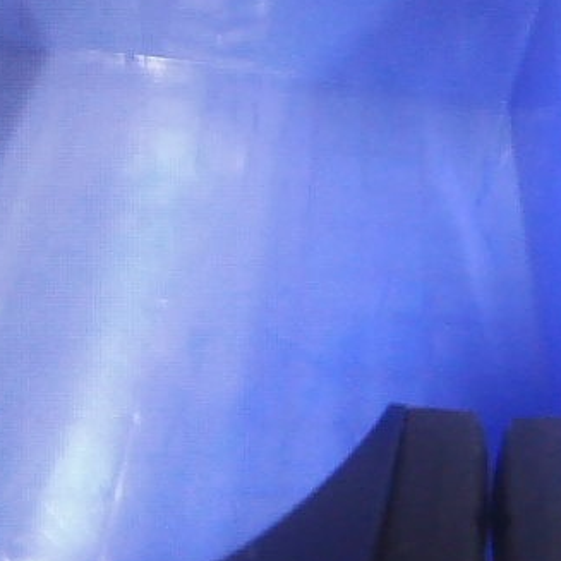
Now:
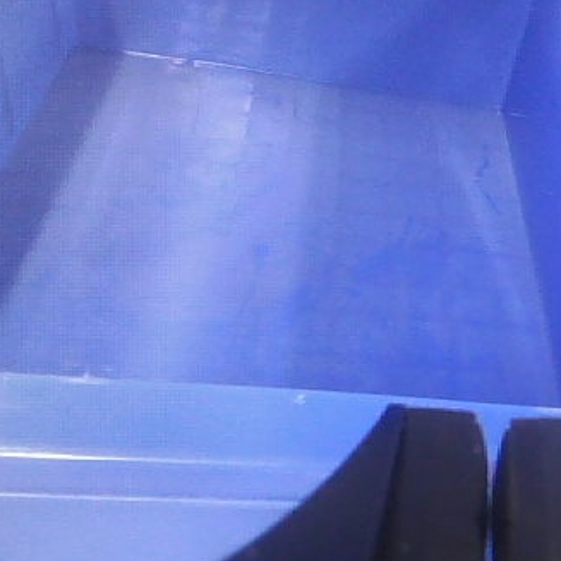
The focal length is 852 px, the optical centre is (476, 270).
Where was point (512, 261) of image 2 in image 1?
[515, 330]
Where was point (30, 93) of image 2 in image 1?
out of view
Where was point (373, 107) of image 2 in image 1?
[352, 111]
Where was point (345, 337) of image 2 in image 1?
[305, 459]
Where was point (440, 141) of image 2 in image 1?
[432, 157]
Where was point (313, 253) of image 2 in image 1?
[270, 333]
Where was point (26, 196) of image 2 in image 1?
out of view
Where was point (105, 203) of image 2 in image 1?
[13, 275]
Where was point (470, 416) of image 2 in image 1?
on the gripper
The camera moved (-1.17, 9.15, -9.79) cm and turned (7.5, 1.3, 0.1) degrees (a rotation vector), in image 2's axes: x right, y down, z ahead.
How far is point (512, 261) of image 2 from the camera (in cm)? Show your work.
In image 1: (515, 330)
Lens distortion: small
Without the rotation = (515, 330) rotated by (-7.5, -1.3, -0.1) degrees = (496, 444)
Shift in y = 444 - 261 = 183 px
Pixels from centre = 444 - 270 = 174 px
Depth = (focal length * move down - pixels from centre * move ahead) / shift = (852 * 9.15 - 174 * (-9.79)) / 183 = (7795.8 - (-1703.46)) / 183 = 9499.26 / 183 = 51.9 cm
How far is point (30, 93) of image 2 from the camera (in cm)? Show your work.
In image 1: out of view, so can't triangulate
Depth ~ 51.6 cm
